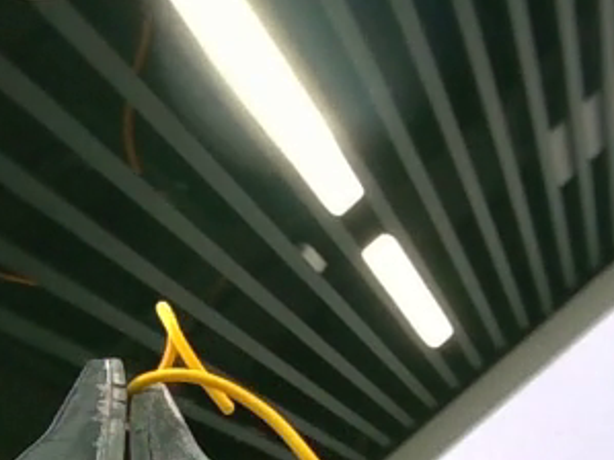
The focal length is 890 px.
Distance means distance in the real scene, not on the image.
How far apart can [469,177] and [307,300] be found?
2.106 feet

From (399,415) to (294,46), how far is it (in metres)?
2.037

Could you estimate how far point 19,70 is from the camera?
5.101 ft

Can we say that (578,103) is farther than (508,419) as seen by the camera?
Yes

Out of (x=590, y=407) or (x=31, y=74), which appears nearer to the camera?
(x=590, y=407)

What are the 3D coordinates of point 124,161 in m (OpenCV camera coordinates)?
(-0.404, -0.152, 1.933)

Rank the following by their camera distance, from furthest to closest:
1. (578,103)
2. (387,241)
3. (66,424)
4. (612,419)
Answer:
(578,103), (387,241), (612,419), (66,424)

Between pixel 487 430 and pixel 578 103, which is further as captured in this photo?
pixel 578 103

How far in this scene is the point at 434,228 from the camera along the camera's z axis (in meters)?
2.994

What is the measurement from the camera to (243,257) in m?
2.478

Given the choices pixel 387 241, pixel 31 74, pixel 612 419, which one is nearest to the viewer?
pixel 612 419

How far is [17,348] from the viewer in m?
2.095

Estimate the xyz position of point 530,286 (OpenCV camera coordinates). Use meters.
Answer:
(0.864, 0.230, 3.739)

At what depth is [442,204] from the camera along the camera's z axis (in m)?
2.967

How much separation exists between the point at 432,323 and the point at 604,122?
897 mm

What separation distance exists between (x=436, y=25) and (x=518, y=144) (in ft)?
2.546

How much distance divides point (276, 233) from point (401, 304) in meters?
0.834

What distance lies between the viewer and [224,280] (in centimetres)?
251.3

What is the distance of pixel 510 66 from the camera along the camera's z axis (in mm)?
2743

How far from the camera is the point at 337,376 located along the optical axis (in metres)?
3.236

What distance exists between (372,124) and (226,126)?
483 mm

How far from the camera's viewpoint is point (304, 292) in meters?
2.788

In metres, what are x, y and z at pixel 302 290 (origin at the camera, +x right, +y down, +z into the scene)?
(-0.021, 0.188, 2.777)
